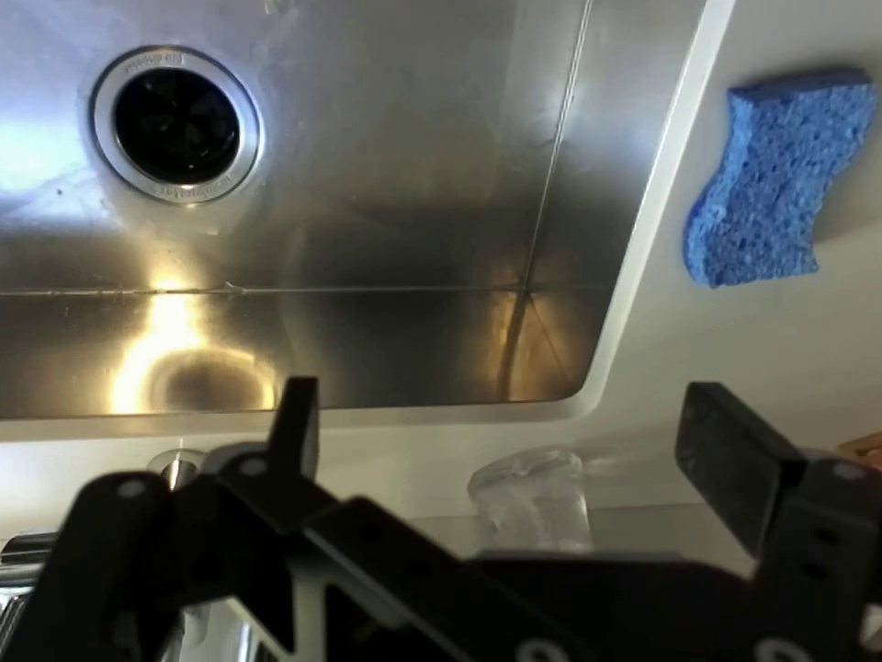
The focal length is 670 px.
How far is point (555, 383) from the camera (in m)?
0.51
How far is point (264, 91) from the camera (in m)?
0.47
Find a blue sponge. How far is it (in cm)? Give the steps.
Location: (801, 118)
Edges: (743, 283), (810, 75)
Span in the image = sqrt((810 - 743)^2 + (283 - 75)^2) = 219 px
Physical span ≈ 10.6 cm
Distance = focal length * physical span / span in the image = 670 * 10.6 / 219 = 32.4 cm
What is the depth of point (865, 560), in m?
0.09
